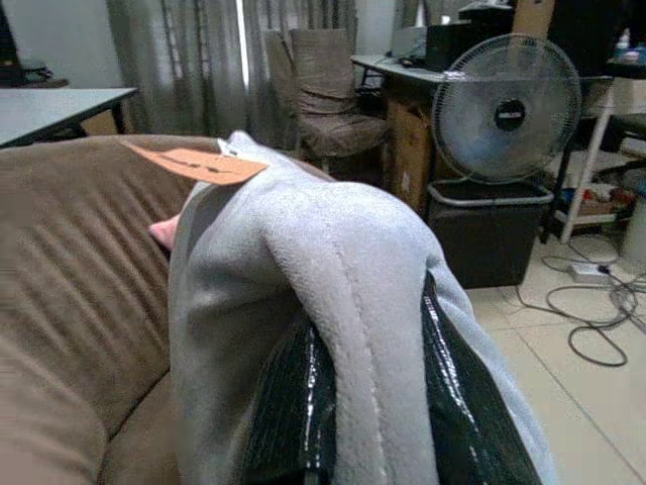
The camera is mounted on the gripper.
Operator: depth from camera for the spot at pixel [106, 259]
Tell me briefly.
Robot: I'd say 607 mm.
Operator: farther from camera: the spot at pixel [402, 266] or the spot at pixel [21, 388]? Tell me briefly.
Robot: Farther: the spot at pixel [21, 388]
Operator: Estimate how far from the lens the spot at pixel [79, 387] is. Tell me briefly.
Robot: The spot at pixel [79, 387] sits about 531 mm away.
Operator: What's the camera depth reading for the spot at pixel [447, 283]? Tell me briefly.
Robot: It's 100 mm away.
